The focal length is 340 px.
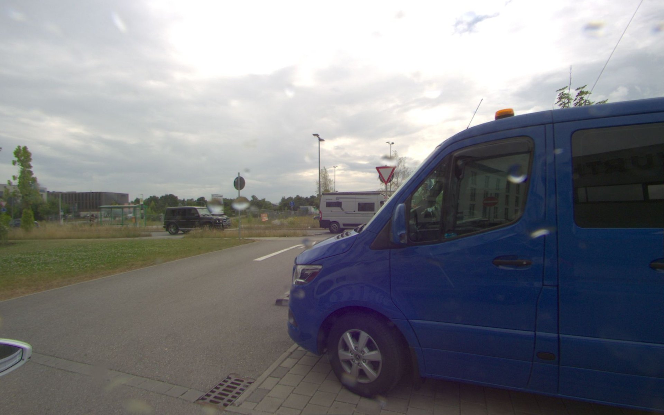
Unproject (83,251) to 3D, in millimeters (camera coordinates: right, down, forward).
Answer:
(-8194, 1197, 11183)

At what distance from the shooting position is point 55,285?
22.6ft

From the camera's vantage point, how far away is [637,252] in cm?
212

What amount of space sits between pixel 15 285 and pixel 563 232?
8.93 m

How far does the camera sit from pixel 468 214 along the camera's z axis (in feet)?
8.30

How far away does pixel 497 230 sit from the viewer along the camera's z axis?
245 cm

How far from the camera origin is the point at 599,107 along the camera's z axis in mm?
2270

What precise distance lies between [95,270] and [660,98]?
9907 millimetres

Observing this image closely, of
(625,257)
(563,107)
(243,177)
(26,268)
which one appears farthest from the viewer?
(243,177)

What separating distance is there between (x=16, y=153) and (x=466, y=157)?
100 ft

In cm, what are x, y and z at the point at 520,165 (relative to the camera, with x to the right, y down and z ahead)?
(135, -34, 244)

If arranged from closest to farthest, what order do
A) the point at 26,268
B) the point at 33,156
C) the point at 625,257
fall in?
the point at 625,257 < the point at 26,268 < the point at 33,156

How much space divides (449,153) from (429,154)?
147mm

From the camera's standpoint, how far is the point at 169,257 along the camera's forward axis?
10.1m

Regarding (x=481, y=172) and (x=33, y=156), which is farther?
(x=33, y=156)

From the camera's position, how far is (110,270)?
27.3 ft

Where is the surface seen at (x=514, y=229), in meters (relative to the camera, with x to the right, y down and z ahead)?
(1.29, 0.11, 2.40)

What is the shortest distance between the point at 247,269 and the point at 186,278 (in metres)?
1.44

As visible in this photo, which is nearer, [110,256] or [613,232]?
[613,232]

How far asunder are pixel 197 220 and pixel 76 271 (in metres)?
17.0

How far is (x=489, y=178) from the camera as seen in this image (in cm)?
251

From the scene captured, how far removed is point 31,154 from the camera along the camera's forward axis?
23378 millimetres

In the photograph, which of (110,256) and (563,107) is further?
(110,256)
